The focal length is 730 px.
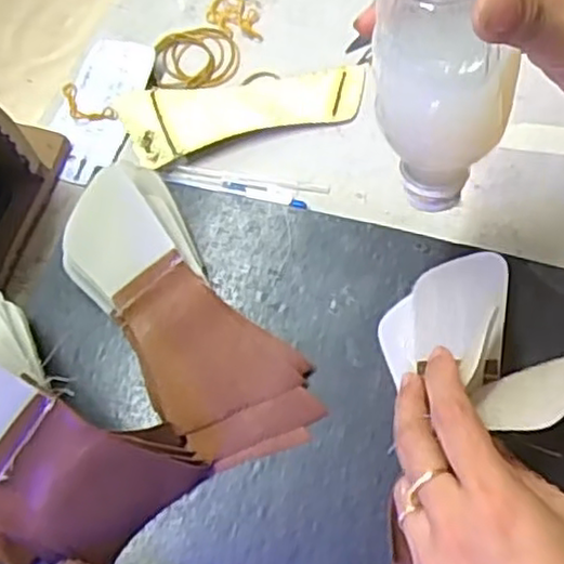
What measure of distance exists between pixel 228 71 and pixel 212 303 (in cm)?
17.6

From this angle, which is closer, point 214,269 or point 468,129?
point 468,129

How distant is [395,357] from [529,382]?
0.07 metres

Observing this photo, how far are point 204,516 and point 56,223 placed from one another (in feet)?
0.67

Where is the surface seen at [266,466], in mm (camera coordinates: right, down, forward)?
(-7, 92, 378)

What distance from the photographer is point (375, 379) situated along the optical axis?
38.2 cm

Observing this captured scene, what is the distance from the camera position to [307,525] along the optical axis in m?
0.37

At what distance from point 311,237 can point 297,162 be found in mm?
63

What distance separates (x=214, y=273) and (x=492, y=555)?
0.21 m

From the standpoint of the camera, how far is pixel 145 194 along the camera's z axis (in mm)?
401

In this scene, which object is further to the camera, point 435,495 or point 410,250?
point 410,250

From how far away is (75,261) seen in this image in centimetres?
39.5

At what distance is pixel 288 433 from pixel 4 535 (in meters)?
0.13

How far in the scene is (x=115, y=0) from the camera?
52.2cm

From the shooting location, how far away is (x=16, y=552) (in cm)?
34.3

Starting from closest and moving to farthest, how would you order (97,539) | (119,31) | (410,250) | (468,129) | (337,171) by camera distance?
(468,129)
(97,539)
(410,250)
(337,171)
(119,31)

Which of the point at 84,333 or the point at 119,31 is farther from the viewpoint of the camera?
the point at 119,31

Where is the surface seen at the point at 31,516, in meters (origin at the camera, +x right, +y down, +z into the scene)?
(-0.109, 0.103, 0.341)

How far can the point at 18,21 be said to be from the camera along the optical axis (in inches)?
20.70

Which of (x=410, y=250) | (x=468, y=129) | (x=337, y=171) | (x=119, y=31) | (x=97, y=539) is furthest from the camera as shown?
(x=119, y=31)

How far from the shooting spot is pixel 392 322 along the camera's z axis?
380 millimetres

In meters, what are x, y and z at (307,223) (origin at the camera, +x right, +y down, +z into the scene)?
(0.015, -0.034, 0.418)

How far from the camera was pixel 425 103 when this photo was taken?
279 mm
